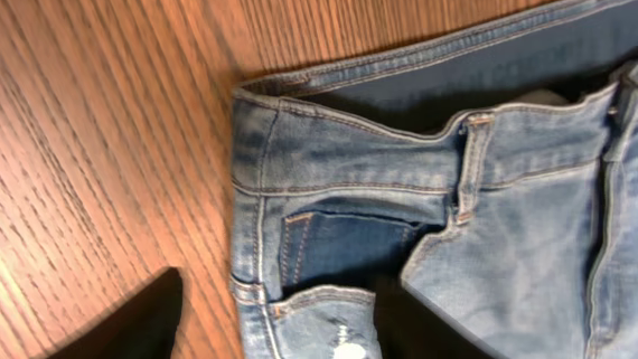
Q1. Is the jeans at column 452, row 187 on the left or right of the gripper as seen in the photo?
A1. right

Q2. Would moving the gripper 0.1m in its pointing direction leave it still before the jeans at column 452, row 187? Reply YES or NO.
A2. NO.

